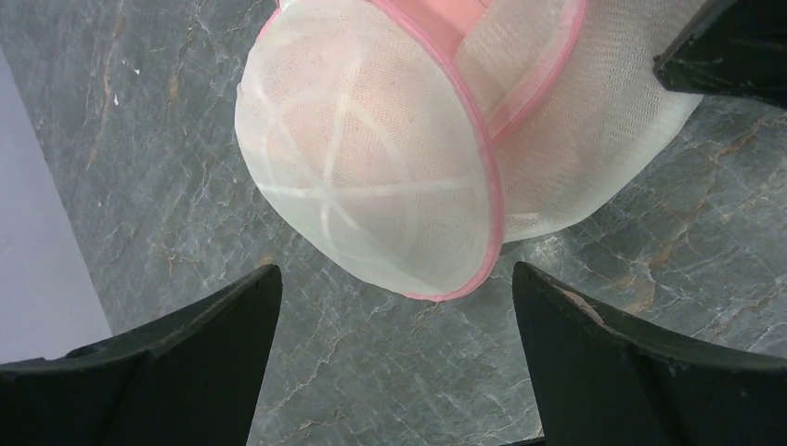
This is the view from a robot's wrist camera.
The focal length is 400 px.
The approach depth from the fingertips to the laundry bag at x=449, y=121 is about 3.7 cm.
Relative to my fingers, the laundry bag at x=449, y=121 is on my right.
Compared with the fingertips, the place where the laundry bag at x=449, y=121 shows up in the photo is higher.
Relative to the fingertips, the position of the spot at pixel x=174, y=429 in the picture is lower.
